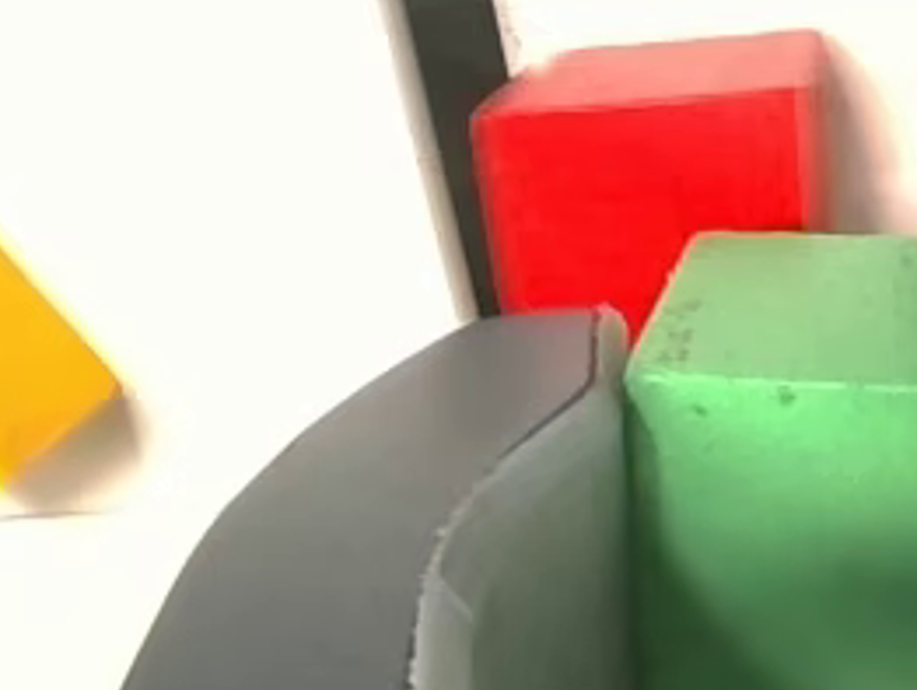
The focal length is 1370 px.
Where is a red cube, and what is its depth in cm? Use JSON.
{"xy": [621, 155], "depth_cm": 16.7}
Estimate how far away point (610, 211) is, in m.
0.171
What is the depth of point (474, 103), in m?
0.209
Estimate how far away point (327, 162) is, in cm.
21.8
